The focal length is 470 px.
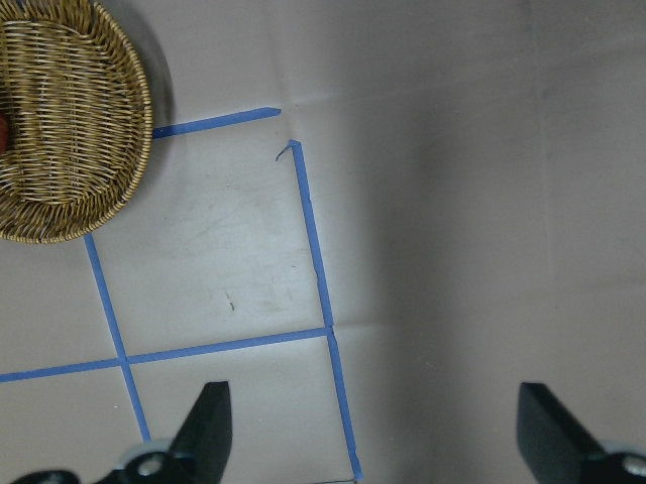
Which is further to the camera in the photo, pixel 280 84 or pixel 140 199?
pixel 140 199

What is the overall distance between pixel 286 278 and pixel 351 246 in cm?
7.8

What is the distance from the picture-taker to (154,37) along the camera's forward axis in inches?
17.72

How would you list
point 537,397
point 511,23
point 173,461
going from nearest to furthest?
point 173,461, point 537,397, point 511,23

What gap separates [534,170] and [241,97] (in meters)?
0.296

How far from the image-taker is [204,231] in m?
0.489

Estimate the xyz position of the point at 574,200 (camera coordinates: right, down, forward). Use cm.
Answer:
(24.7, -4.3, 46.5)

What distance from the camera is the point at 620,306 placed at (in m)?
0.487

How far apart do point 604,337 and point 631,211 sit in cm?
13.6

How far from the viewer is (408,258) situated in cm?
48.6

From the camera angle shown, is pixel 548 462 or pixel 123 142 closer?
pixel 548 462

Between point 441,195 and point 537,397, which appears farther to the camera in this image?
point 441,195

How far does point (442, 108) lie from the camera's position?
0.452m

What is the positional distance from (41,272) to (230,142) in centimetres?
25.4

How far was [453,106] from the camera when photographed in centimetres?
45.1

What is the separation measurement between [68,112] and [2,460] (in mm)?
426

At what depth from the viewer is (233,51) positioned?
1.476 feet

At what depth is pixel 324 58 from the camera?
44.8 centimetres

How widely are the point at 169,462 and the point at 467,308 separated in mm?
432

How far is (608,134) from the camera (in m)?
0.450

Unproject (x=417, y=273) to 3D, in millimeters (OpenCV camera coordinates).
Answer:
(96, 31, 489)

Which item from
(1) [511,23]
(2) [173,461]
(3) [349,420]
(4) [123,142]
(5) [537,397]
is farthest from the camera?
(3) [349,420]

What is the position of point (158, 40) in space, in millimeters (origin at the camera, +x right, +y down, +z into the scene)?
(-161, -196, 451)
